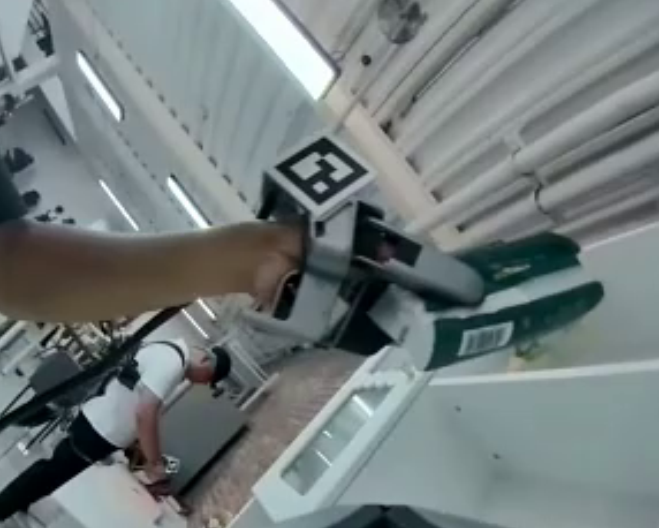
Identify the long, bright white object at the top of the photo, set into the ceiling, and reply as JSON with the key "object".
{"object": "ceiling light"}
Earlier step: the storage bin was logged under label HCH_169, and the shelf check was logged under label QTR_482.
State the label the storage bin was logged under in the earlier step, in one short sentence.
The storage bin was logged under label HCH_169.
please estimate depth for the pack at pixel [524, 310]
Roughly is fine.
23 cm
Depth estimate for point [438, 61], please. Roughly is fine.
156 cm
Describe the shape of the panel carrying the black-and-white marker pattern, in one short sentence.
The panel is a flat square.
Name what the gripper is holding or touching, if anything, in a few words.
A green and white package
From point [510, 393], how far is the pack at pixel [524, 310]? Roughly is fine.
22 cm
